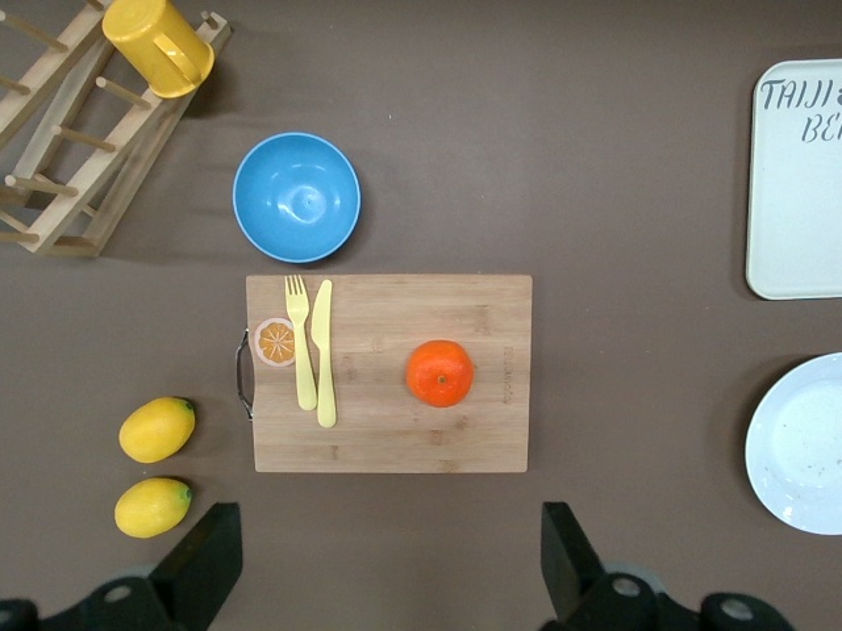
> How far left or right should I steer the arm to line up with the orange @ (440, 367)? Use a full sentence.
The side-to-side move that centers the gripper on the orange @ (440, 367) is 25 mm to the right.
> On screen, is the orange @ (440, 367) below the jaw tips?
No.
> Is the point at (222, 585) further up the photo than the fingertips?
No.
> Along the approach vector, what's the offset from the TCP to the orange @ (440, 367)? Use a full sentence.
The along-axis distance from the fingertips to the orange @ (440, 367) works out to 374 mm.
